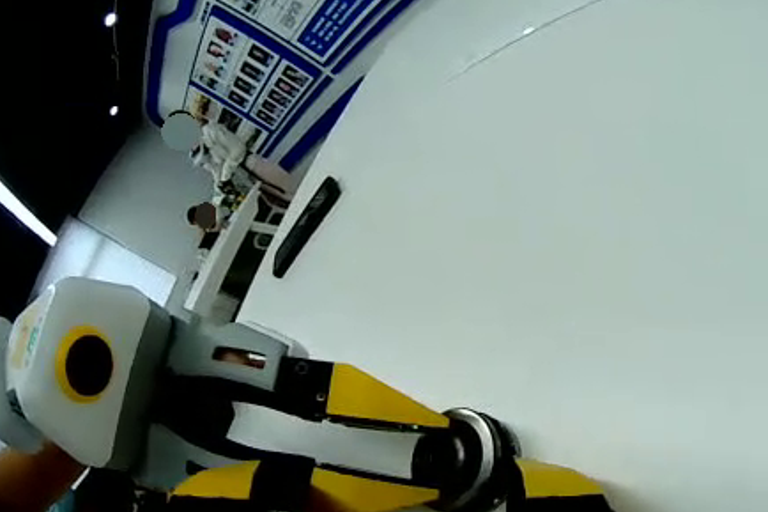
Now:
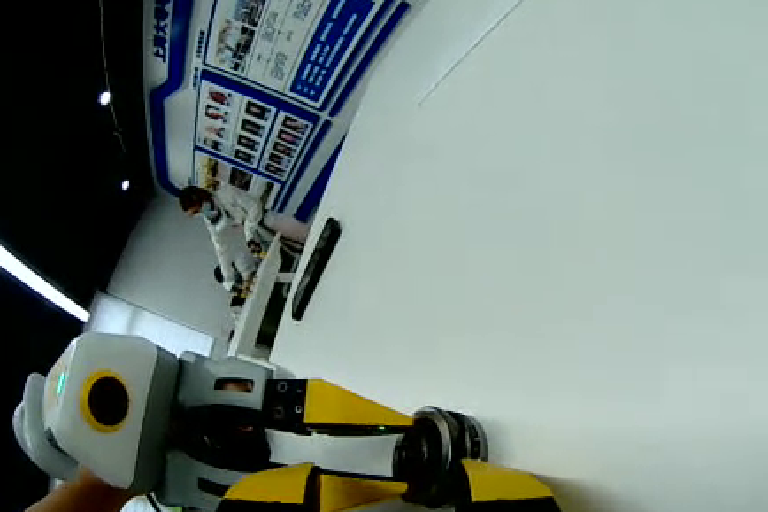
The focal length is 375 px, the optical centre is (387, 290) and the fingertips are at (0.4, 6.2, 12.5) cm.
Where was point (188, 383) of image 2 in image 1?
[180, 347]
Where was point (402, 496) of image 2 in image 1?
[428, 504]
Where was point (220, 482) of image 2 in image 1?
[202, 465]
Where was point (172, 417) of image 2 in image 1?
[157, 384]
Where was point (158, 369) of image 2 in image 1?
[148, 328]
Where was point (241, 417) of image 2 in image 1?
[244, 395]
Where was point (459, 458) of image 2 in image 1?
[503, 463]
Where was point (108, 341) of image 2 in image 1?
[94, 289]
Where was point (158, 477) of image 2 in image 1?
[137, 454]
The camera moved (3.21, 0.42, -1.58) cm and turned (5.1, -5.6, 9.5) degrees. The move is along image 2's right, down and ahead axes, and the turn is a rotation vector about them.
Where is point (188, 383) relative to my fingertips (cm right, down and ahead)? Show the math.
Match in image 1: (180, 347)
Lens distortion: too large to triangulate
Depth by eye ≈ 16.9 cm
Right of the camera ≈ -10.2 cm
Down from the camera ≈ 4.8 cm
From the fingertips = (right, down, depth) - fingertips = (-10.2, 4.8, 16.9) - (0.4, 6.2, 12.5) = (-10.6, -1.4, 4.4) cm
Between the fingers? no
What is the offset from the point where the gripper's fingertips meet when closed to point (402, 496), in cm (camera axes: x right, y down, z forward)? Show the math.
Match in image 1: (428, 504)
Lens distortion: noticeable, but triangulation still works here
Without the rotation = (428, 504) rotated by (-5.1, 5.6, -9.5) degrees = (510, 542)
Disparity in x = 510 - 402 = 108 px
Pixels from centre = 510 - 387 = 123 px
Depth = (focal length * move right - pixels from centre * move ahead) / disparity = (375 * 3.21 - 123 * (-1.58)) / 108 = (1203.75 - (-194.34)) / 108 = 1398.09 / 108 = 12.9 cm
Right of the camera ≈ 0.6 cm
Down from the camera ≈ 8.0 cm
From the fingertips = (right, down, depth) - fingertips = (0.6, 8.0, 12.9) - (0.4, 6.2, 12.5) = (0.2, 1.8, 0.4) cm
Between the fingers? maybe
